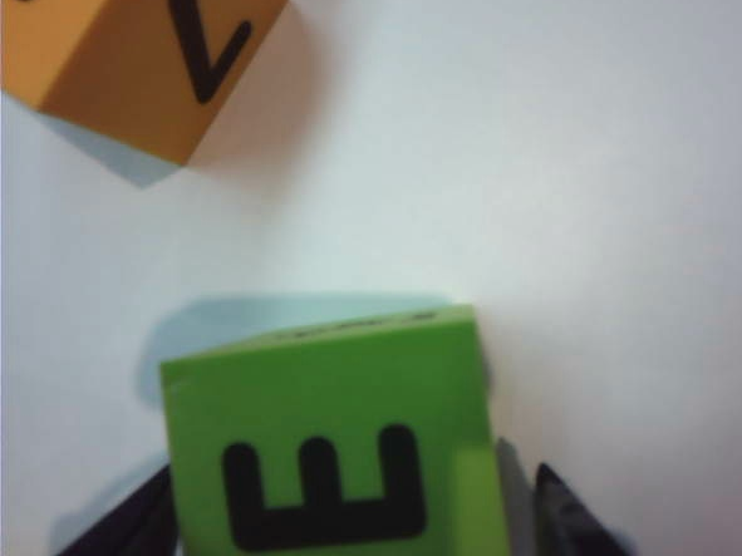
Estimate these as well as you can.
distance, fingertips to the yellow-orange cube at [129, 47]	0.09 m.
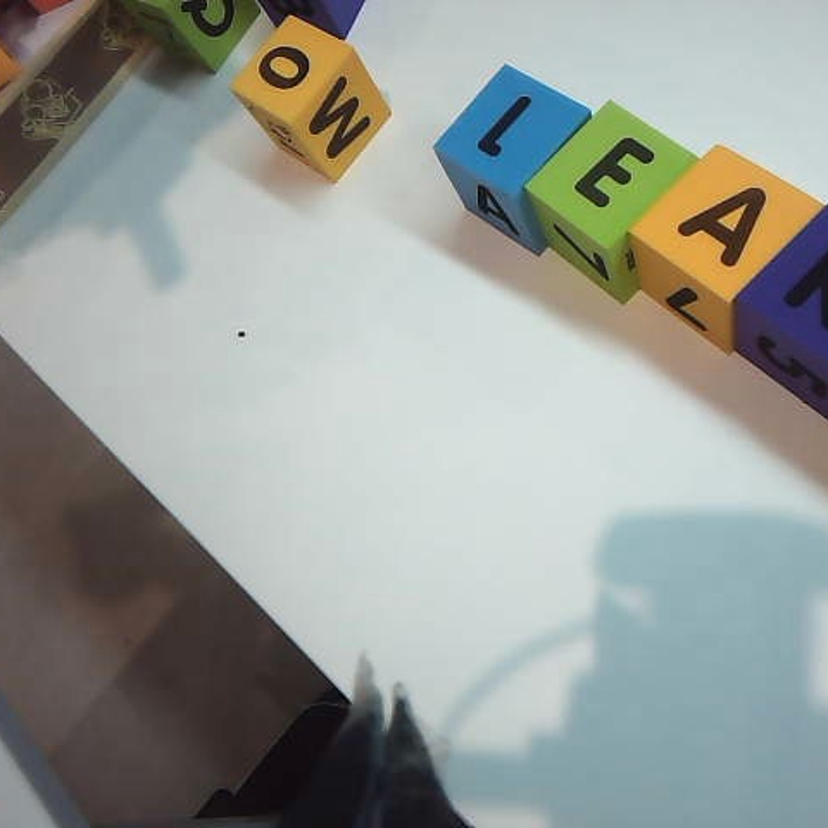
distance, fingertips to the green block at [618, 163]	0.27 m.
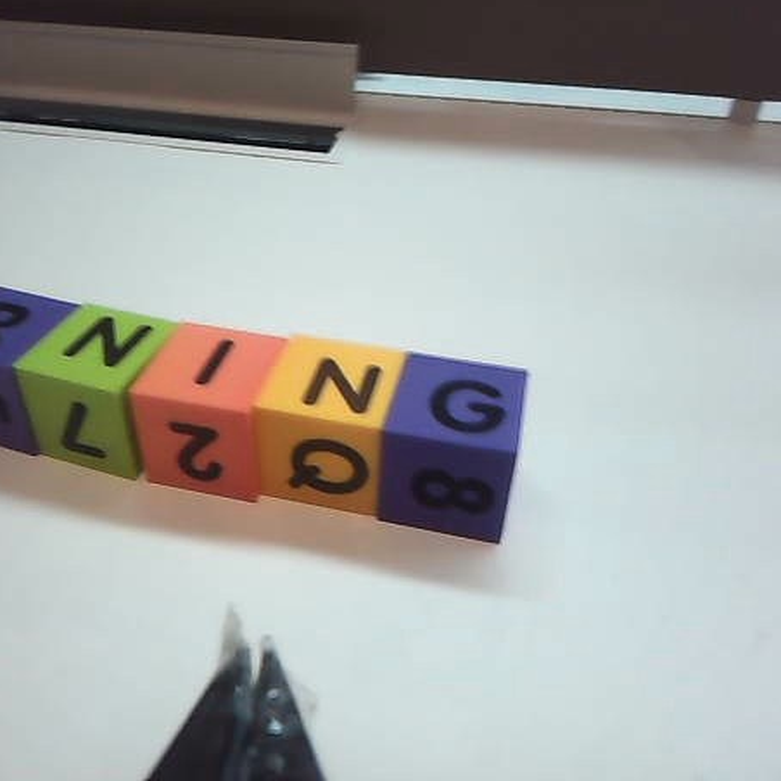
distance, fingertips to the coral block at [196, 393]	0.22 m.
